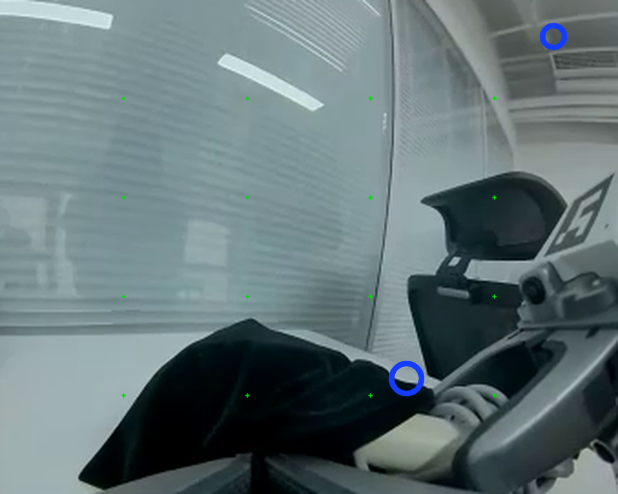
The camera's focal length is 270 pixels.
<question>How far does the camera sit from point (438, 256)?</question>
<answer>Approx. 115.2 cm</answer>
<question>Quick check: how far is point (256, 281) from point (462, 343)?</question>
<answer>Approx. 48.7 cm</answer>
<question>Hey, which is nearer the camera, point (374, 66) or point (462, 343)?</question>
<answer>Point (462, 343)</answer>
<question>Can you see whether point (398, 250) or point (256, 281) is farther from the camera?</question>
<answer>Point (398, 250)</answer>
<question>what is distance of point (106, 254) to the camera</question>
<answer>Approx. 37.6 cm</answer>
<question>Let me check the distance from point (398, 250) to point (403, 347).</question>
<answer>Approx. 37.0 cm</answer>
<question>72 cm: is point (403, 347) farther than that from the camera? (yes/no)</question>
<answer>Yes</answer>
